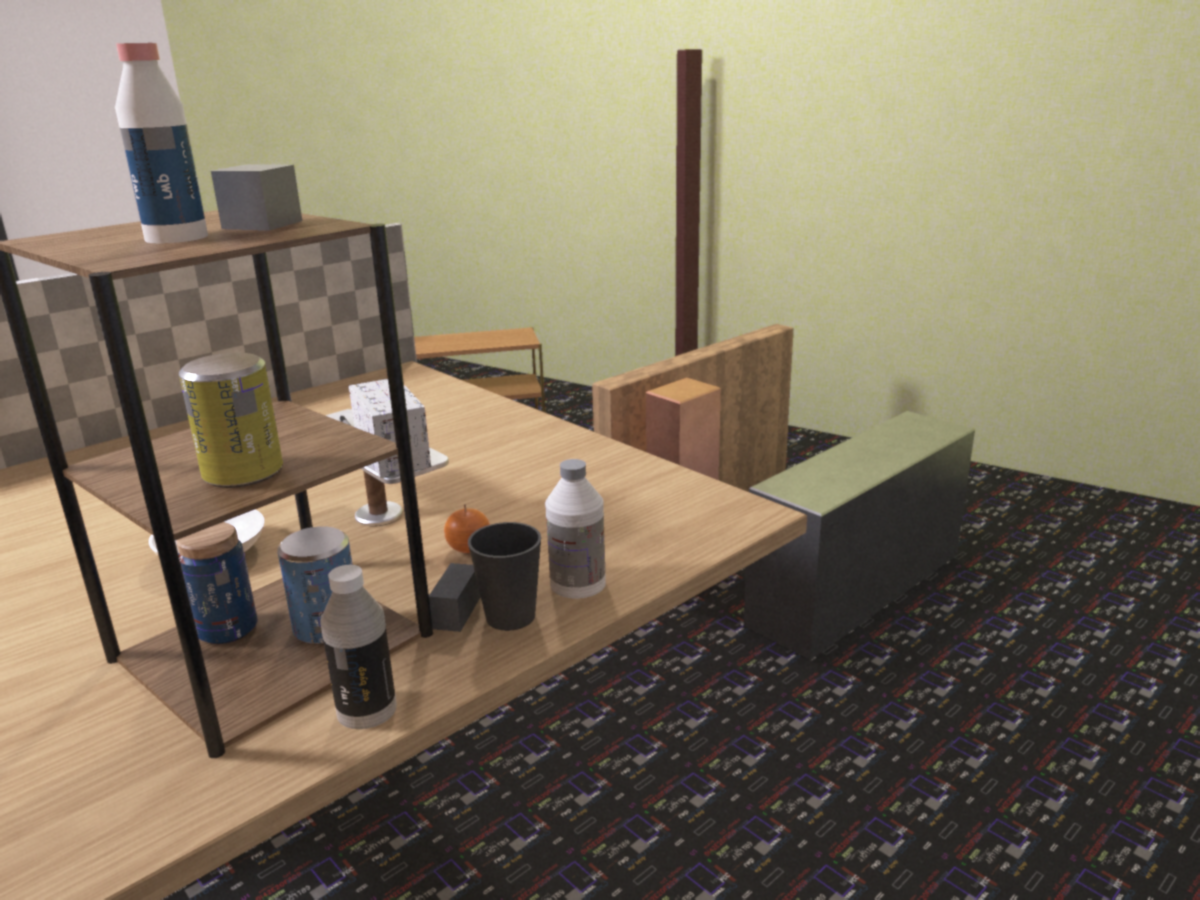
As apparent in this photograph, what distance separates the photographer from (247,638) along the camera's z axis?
1011 mm

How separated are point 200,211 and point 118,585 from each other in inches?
22.11

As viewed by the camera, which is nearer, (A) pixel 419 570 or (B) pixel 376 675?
(B) pixel 376 675

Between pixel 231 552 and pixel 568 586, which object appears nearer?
pixel 231 552

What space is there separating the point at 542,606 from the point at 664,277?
3.049 m

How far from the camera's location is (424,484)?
4.528ft

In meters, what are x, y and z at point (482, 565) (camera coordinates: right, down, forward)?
(-0.126, 0.124, 0.985)

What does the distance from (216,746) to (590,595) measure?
429 millimetres

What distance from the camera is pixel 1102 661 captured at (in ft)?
7.656

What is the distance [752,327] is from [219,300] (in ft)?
8.324

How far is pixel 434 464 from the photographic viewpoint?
45.82 inches

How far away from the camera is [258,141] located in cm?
510.4

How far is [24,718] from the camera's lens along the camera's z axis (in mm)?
906

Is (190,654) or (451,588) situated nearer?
(190,654)

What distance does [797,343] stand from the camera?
370.9 cm

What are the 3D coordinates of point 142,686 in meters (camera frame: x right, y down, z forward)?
(-0.473, 0.245, 0.948)

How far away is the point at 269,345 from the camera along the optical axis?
1.037 m
